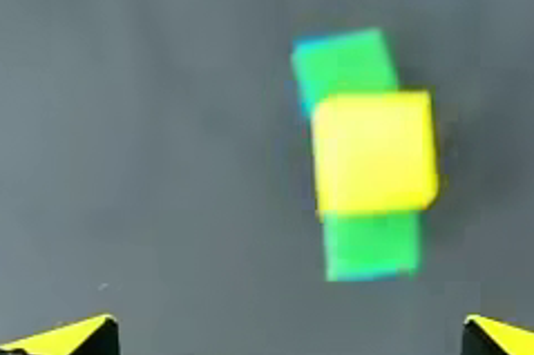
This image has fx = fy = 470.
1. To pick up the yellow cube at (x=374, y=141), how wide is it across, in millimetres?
32 millimetres.
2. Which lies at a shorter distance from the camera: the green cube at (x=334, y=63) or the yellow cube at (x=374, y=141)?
The yellow cube.
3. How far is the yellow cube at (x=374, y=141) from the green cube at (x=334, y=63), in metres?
0.044 metres.
